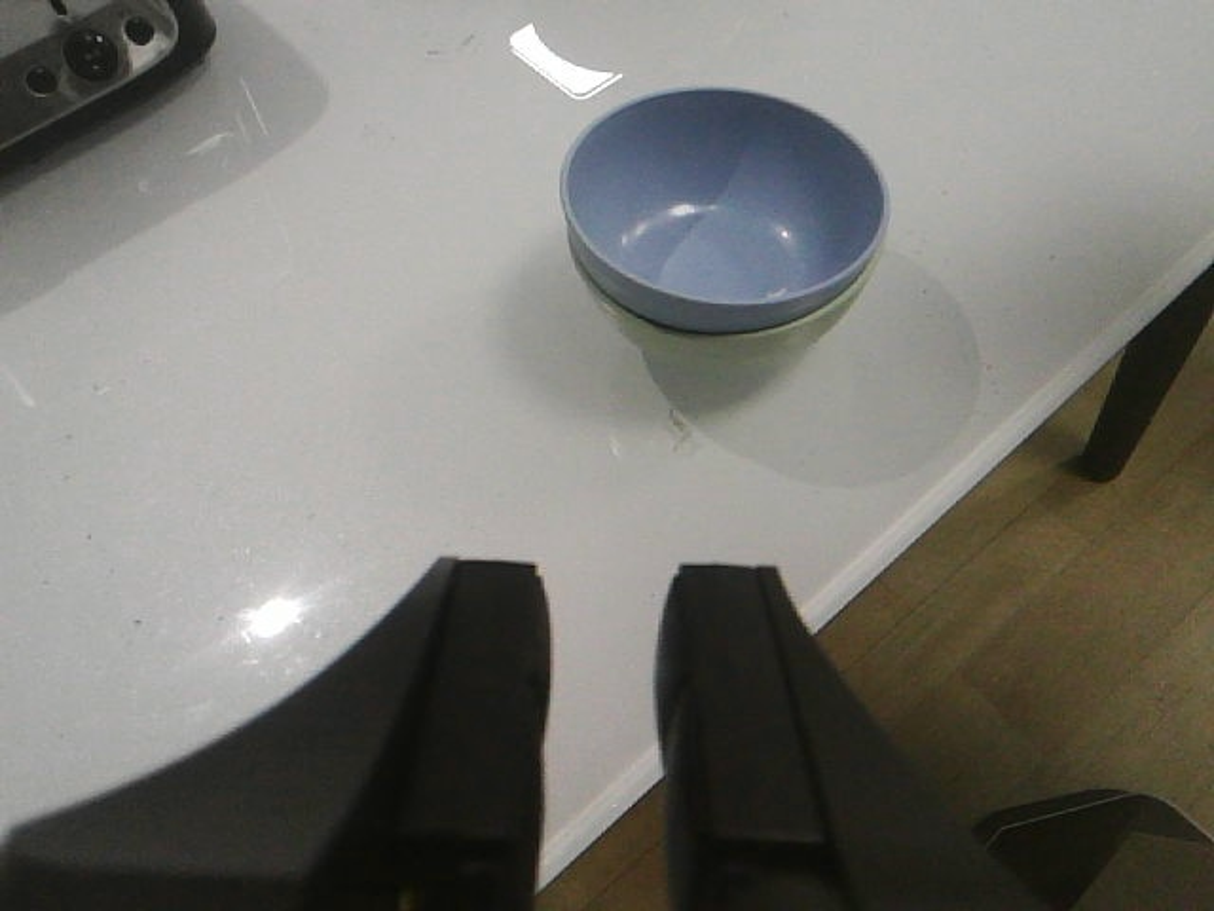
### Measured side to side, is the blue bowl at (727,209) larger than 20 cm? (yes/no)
no

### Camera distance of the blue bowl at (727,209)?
The blue bowl at (727,209) sits about 0.443 m away.

